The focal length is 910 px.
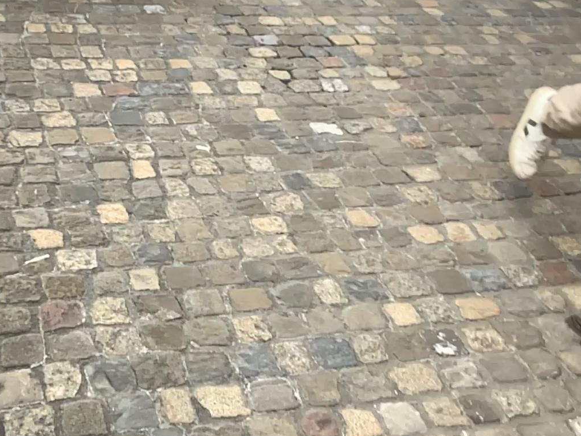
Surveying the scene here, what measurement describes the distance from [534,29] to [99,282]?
2.83 m

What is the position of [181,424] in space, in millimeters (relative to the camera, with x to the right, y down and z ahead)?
(-216, 411, 1809)

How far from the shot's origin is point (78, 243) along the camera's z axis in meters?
2.25

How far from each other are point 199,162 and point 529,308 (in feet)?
3.27

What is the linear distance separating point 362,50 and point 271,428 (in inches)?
84.0

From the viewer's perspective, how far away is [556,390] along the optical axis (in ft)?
6.93

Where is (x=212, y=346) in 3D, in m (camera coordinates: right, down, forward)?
(-0.17, 0.29, 2.02)

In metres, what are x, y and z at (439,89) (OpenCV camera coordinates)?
(0.55, -0.48, 3.46)

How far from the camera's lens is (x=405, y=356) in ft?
6.94

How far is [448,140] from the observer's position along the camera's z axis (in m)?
3.10

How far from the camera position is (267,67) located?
3.35 meters

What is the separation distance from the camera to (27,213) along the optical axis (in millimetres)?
2316

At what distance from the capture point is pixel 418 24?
13.2 ft

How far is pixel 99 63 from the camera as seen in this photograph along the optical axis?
3.15 metres

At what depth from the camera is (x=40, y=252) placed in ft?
7.19

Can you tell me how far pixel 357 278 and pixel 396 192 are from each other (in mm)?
491
